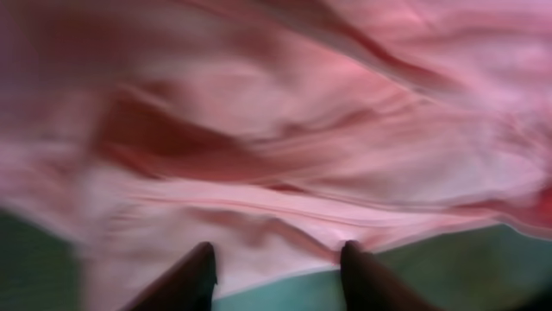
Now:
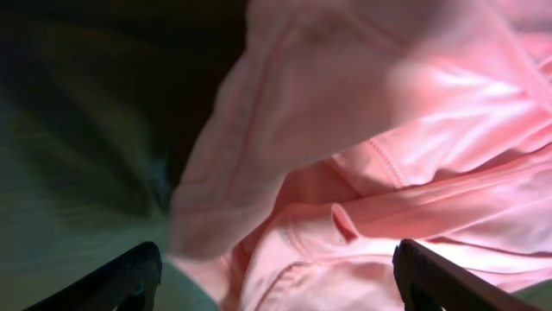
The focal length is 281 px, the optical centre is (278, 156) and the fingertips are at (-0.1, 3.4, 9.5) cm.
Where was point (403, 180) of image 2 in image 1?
[248, 133]
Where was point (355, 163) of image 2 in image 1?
[183, 112]
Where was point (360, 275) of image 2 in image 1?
[216, 219]
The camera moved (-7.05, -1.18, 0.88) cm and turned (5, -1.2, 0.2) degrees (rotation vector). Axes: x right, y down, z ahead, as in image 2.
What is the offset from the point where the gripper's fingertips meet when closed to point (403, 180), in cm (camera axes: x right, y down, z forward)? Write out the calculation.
Match in image 1: (248, 133)
Lens distortion: small
With the camera's turn undone = (248, 133) rotated by (-5, 1.2, -0.2) degrees = (254, 158)
Disparity in x = 254 − 403 = -149 px
Pixels from centre = 254 − 278 = -24 px
Depth = (focal length × move right − pixels from centre × move ahead) / disparity = (281 × (-7.05) − (-24) × 0.88) / (-149) = (-1981.05 − (-21.12)) / (-149) = -1959.93 / (-149) = 13.2 cm
Right of the camera = (x − centre x) × depth / focal length = (403 − 278) × 13.2 / 281 = 5.9 cm
Down from the camera = (y − centre y) × depth / focal length = (180 − 156) × 13.2 / 281 = 1.1 cm
From the fingertips = (right, down, depth) − fingertips = (5.9, 1.1, 13.2) − (-0.1, 3.4, 9.5) = (6.0, -2.3, 3.7) cm
Is that point where the fingertips would close? no
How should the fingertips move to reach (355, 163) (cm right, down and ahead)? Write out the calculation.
Match in image 1: (183, 112)
Lens distortion: small
With the camera's turn undone = (183, 112) rotated by (-5, 1.2, -0.2) degrees = (190, 137)
Disparity in x = 190 − 355 = -165 px
Pixels from centre = 190 − 278 = -88 px
Depth = (focal length × move right − pixels from centre × move ahead) / disparity = (281 × (-7.05) − (-88) × 0.88) / (-165) = (-1981.05 − (-77.44)) / (-165) = -1903.61 / (-165) = 11.5 cm
Right of the camera = (x − centre x) × depth / focal length = (355 − 278) × 11.5 / 281 = 3.2 cm
Down from the camera = (y − centre y) × depth / focal length = (163 − 156) × 11.5 / 281 = 0.3 cm
From the fingertips = (right, down, depth) − fingertips = (3.2, 0.3, 11.5) − (-0.1, 3.4, 9.5) = (3.3, -3.1, 2.0) cm
Is that point where the fingertips would close? no
